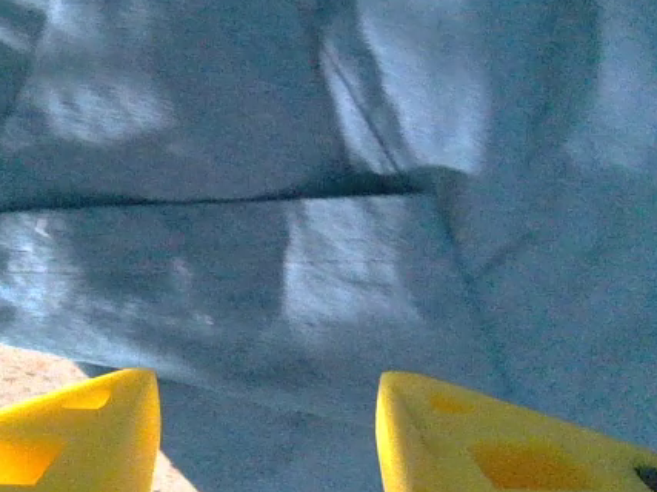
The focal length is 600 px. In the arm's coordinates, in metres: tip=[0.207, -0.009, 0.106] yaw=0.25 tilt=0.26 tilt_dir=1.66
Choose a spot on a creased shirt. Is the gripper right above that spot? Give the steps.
Creased shirt: pixel (276, 122)
Spot straight below the gripper: (256, 236)
Offset right in the picture ~ 0.006 m
Offset up in the picture ~ 0.033 m
Picture right, in the arm's axes = (cos(yaw), sin(yaw)) = (cos(0.25), sin(0.25)) = (0.969, 0.247)
Picture up, in the arm's axes = (-sin(yaw), cos(yaw)) = (-0.247, 0.969)
Move = offset right * picture right + offset up * picture up = 0.006 * (0.969, 0.247) + 0.033 * (-0.247, 0.969) = (-0.002, 0.033) m
Target = tip + move = (0.207, -0.009) + (-0.002, 0.033) = (0.205, 0.024) m
Distance to move = sqrt((-0.002)**2 + 0.033**2) = 0.033 m
Lined up (within 0.02 m)? 0.033 >= 0.02, so no
